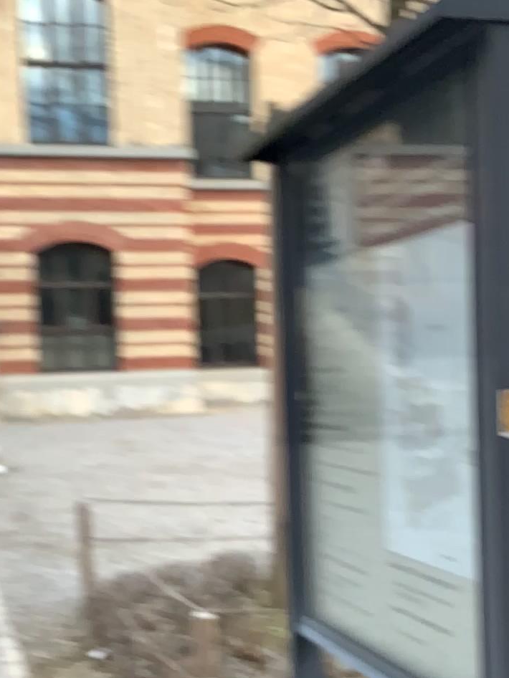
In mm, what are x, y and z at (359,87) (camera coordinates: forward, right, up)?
(2272, 201, 482)

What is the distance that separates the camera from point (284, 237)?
106 inches

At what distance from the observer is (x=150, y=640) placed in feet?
15.8

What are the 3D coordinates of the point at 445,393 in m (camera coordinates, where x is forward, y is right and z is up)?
(1.99, 0.33, -0.09)

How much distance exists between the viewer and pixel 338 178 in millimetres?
2455

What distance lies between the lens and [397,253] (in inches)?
86.2

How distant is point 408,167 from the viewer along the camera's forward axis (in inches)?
85.0

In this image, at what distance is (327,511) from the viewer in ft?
8.36

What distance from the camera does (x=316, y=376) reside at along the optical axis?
257 centimetres

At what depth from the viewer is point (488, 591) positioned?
1.84 m

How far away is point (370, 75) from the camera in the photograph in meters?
2.23
